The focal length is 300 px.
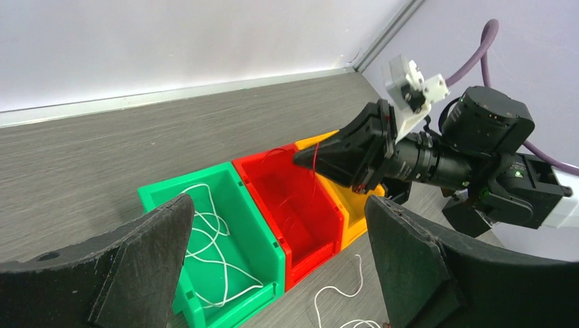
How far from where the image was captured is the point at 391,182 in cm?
62.9

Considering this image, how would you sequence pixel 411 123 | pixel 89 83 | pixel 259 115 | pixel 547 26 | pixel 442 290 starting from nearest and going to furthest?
pixel 442 290
pixel 411 123
pixel 89 83
pixel 259 115
pixel 547 26

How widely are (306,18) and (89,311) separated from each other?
623 millimetres

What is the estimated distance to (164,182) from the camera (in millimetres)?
331

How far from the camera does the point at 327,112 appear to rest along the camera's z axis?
70.7cm

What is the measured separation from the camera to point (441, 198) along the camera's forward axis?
0.747 m

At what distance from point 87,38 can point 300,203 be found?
1.203 feet

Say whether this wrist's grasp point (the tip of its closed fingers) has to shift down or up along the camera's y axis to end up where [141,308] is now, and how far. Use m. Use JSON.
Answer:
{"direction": "down", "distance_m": 0.027}

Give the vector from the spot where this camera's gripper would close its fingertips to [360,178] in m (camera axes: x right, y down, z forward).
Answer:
(0.087, -0.002, 0.201)

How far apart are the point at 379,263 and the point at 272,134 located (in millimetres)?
464

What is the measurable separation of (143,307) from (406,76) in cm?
26.2

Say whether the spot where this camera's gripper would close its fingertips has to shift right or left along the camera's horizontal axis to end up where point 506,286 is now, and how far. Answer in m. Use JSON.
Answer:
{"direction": "right", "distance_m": 0.046}

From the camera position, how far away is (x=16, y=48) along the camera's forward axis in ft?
1.070

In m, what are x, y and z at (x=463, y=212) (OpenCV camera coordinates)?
(0.406, 0.113, 0.685)

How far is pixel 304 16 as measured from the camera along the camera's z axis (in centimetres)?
58.1

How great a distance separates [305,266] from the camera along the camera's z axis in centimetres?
40.4

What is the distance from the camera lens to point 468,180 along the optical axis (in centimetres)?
33.7

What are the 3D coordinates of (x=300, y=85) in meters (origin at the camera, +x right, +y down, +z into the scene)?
(0.026, -0.190, 0.714)

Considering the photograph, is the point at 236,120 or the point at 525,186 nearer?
the point at 525,186

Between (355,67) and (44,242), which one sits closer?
(44,242)

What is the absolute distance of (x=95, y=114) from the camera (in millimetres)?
421

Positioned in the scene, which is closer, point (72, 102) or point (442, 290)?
point (442, 290)

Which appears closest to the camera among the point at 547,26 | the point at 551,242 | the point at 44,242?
the point at 44,242

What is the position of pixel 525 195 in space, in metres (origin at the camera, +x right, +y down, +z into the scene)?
(0.254, 0.033, 0.314)

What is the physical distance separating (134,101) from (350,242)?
1.355 ft

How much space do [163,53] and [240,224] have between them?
0.288 m

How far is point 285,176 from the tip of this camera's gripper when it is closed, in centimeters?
34.2
